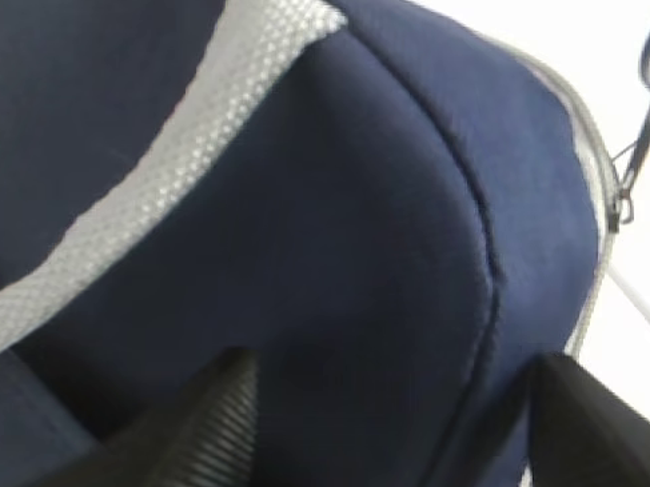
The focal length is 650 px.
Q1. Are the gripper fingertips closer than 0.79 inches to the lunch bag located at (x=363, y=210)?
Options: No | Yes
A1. No

